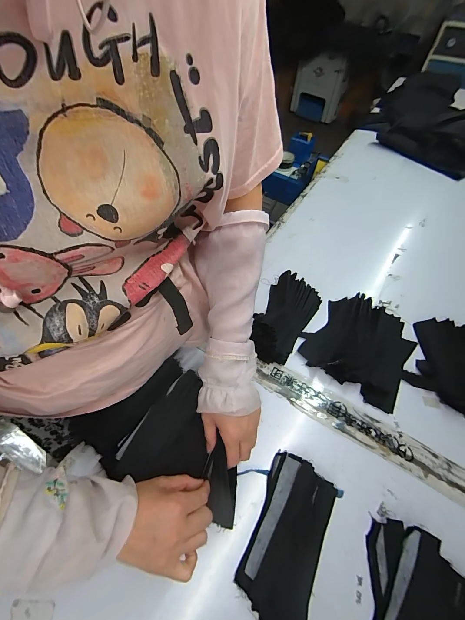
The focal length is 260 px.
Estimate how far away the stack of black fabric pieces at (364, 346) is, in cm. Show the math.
Endpoints: (301, 334), (397, 395)
Actual size ≈ 24.8 cm
Size in pixels = √((397 − 301)² + (395 − 334)²) = 114 px
Distance = focal length × actual size ÷ size in pixels = 260 × 24.8 ÷ 114 = 56.6 cm
